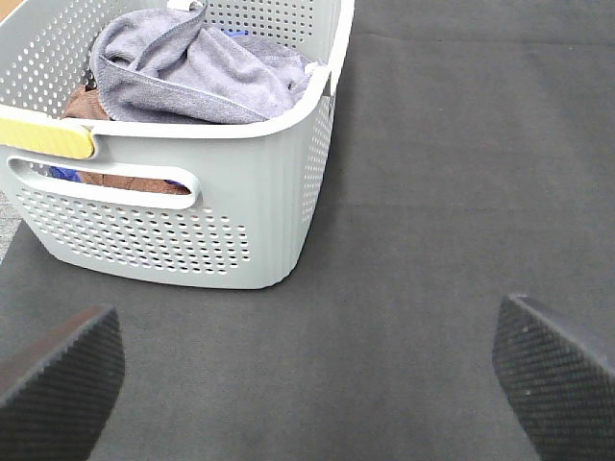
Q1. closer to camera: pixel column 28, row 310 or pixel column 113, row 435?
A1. pixel column 113, row 435

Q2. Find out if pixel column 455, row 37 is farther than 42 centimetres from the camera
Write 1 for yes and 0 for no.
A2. 1

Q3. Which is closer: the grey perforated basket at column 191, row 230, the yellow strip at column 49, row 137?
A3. yellow strip

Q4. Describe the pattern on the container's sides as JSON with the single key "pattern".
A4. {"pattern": "rows of small holes"}

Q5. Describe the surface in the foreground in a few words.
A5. flat, dark grey surface

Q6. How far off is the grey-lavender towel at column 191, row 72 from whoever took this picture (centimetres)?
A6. 51.4

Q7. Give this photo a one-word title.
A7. Laundry

